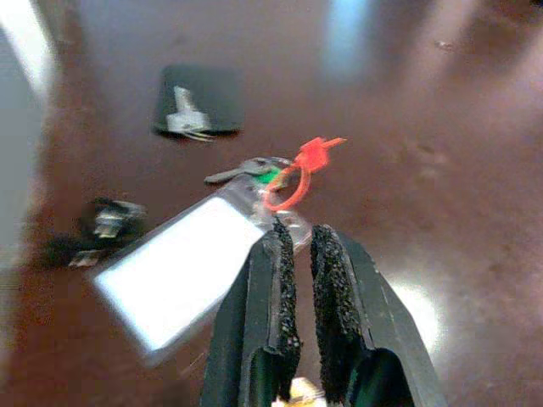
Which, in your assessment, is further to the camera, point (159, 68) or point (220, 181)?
point (159, 68)

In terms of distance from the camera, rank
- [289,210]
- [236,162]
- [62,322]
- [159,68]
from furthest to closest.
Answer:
1. [159,68]
2. [236,162]
3. [289,210]
4. [62,322]

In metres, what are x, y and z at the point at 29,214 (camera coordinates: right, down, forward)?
(-0.137, 0.007, 0.194)

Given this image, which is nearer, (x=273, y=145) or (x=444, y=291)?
(x=444, y=291)

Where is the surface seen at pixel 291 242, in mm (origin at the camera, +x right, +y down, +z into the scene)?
(5, 12, 97)

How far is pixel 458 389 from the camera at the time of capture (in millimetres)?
146

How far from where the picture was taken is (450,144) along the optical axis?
0.267 m

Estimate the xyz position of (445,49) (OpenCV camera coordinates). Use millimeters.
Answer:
(194, -170, 385)

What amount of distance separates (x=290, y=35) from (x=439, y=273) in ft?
1.013

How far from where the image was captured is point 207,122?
10.28 inches

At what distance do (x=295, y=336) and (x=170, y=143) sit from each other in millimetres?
204

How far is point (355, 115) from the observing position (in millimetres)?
284

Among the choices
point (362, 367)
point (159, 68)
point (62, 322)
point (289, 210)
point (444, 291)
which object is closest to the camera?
point (362, 367)

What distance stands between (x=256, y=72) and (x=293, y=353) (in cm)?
29.6

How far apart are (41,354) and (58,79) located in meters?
0.244

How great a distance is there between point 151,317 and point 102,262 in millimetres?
44

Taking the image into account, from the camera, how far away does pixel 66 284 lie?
0.169 meters

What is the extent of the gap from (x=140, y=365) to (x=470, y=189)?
0.223 meters

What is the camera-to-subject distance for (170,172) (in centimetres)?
22.6

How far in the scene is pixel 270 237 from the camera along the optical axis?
97 mm

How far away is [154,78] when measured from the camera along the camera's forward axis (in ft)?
1.006

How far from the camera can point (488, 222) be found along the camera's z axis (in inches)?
8.38
